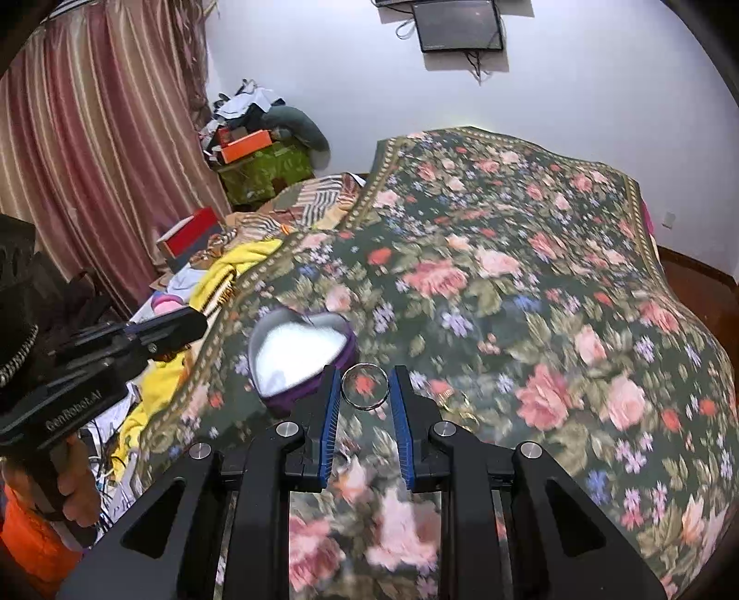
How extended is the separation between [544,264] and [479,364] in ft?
0.585

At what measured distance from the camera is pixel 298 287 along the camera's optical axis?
0.343 m

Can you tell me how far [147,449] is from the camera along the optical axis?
0.238 m

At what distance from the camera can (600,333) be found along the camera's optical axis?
0.189m

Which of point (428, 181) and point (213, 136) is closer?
point (428, 181)

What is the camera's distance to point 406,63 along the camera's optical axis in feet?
3.400

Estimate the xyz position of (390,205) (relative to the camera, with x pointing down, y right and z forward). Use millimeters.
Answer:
(-206, 62, 559)

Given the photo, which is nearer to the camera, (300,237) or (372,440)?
(372,440)

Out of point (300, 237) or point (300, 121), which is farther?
point (300, 121)

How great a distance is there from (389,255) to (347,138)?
152.1 cm

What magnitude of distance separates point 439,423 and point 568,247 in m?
0.490

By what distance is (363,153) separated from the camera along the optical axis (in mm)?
1547

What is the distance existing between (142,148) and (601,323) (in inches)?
80.80

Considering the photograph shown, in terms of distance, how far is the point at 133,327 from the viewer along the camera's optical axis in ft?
0.424

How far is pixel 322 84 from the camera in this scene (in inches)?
50.81

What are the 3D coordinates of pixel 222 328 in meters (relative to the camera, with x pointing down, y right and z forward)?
(0.031, -0.183, 0.349)

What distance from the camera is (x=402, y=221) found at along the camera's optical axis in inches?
21.24
